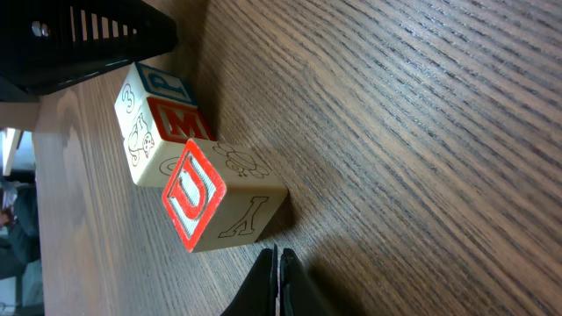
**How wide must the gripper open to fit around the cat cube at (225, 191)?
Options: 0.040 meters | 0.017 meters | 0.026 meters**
0.040 meters

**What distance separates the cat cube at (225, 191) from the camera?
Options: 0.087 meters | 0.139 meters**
0.087 meters

